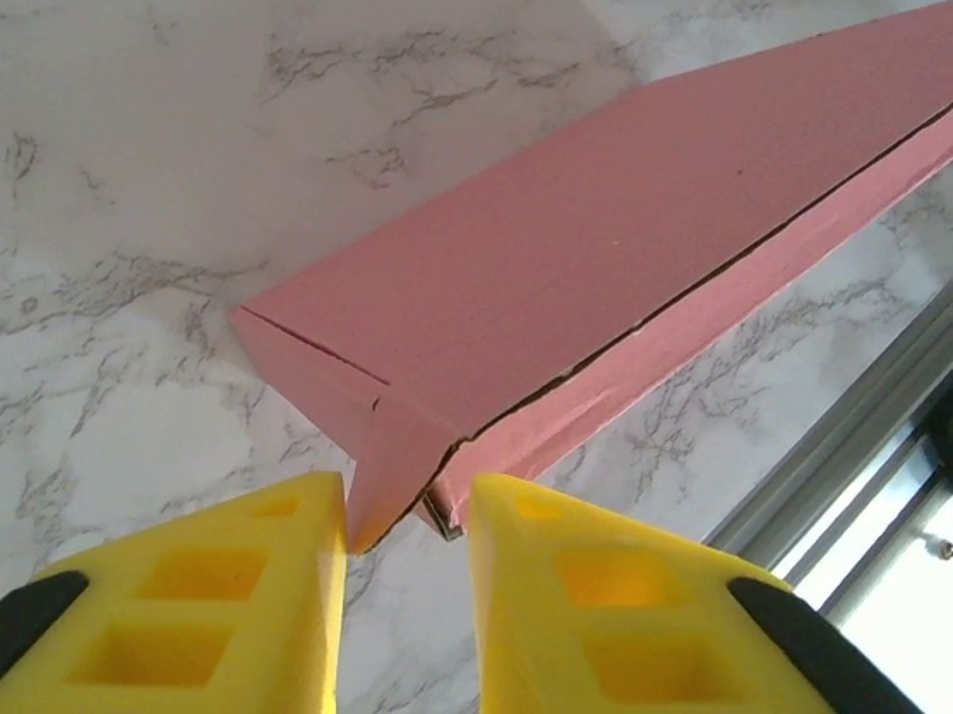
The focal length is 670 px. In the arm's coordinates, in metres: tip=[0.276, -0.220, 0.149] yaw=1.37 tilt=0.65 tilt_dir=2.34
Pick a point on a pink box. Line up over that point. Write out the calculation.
Pink box: at (482, 333)
Where the gripper would land: (409, 509)
Offset right in the image ≈ 0.015 m
Offset up in the image ≈ 0.025 m
Image right, in the arm's axes = (cos(yaw), sin(yaw)) = (cos(1.37), sin(1.37)) = (0.199, 0.980)
Image up, in the arm's axes = (-sin(yaw), cos(yaw)) = (-0.980, 0.199)
Move = offset right × image right + offset up × image up = 0.015 × (0.199, 0.980) + 0.025 × (-0.980, 0.199) = (-0.022, 0.020) m
Goal = tip + move = (0.276, -0.220) + (-0.022, 0.020) = (0.254, -0.200) m
Length of the move = √((-0.022)² + 0.020²) = 0.030 m
Lined up to begin with (within 0.02 m)? 0.030 ≥ 0.02, so no
